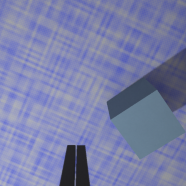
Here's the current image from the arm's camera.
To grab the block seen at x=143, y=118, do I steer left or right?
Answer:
right
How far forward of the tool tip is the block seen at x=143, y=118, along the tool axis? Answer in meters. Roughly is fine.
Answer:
0.06 meters
